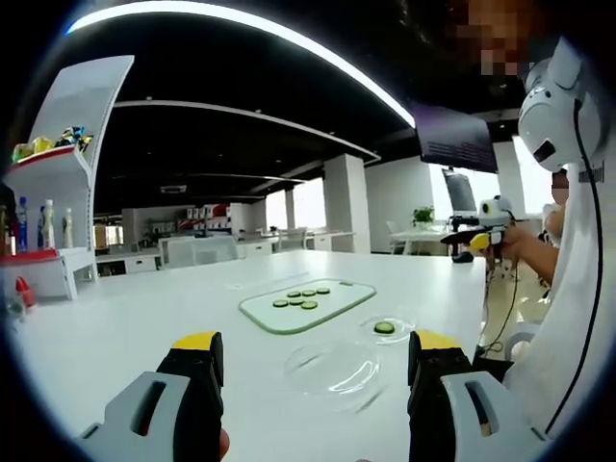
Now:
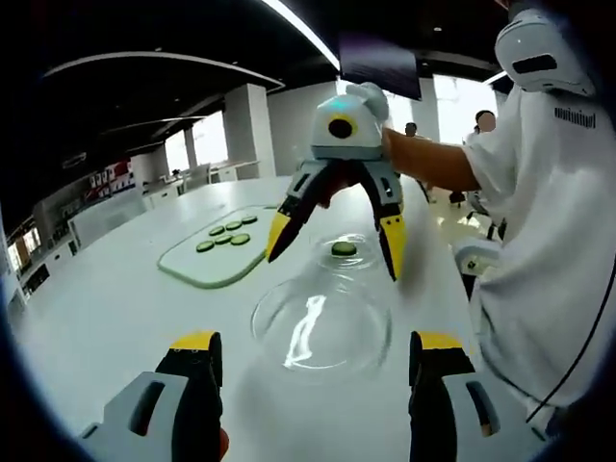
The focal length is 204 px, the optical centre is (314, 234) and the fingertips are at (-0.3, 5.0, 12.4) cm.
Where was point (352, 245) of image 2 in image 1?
[392, 326]
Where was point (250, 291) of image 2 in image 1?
[301, 342]
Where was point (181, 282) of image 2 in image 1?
[254, 324]
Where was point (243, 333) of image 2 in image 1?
[281, 366]
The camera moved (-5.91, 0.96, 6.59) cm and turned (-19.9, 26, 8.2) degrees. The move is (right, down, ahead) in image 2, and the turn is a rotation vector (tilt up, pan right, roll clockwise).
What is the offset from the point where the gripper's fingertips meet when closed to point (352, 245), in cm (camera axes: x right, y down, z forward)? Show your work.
In image 1: (392, 326)
Lens distortion: too large to triangulate
Estimated depth ≈ 26.0 cm
Right of the camera ≈ 5.0 cm
Down from the camera ≈ 1.5 cm
Offset = (right, down, depth) − fingertips = (5.0, 1.5, 26.0) − (-0.3, 5.0, 12.4) = (5.3, -3.5, 13.6) cm
Would the fingertips close on that exact spot? no
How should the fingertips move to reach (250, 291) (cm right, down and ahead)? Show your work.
In image 1: (301, 342)
Lens distortion: too large to triangulate
Estimated depth ≈ 20.5 cm
Right of the camera ≈ -6.8 cm
Down from the camera ≈ 6.0 cm
Offset = (right, down, depth) − fingertips = (-6.8, 6.0, 20.5) − (-0.3, 5.0, 12.4) = (-6.5, 1.0, 8.1) cm
Would the fingertips close on that exact spot? no
